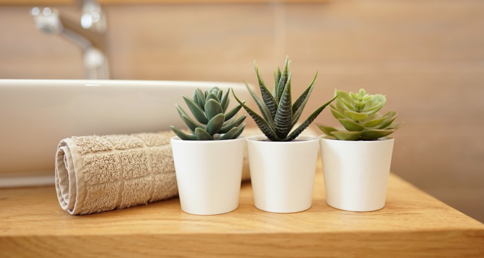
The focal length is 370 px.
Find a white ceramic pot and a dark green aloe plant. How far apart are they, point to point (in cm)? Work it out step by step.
White ceramic pot: pixel (208, 174), depth ≈ 32.2 cm
Dark green aloe plant: pixel (280, 107), depth ≈ 32.3 cm
Gap across the image ≈ 8.5 cm
Depth gap = 32.3 - 32.2 = 0.1 cm
Total distance = sqrt(gap across the image^2 + depth gap^2) = sqrt(8.5^2 + 0.1^2) = 8.5 cm
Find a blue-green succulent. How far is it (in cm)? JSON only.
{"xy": [210, 117], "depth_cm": 32.9}
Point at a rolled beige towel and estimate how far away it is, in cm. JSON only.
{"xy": [116, 171], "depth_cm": 33.0}
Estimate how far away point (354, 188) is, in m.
0.333
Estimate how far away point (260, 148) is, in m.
0.330
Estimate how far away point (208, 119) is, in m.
0.330
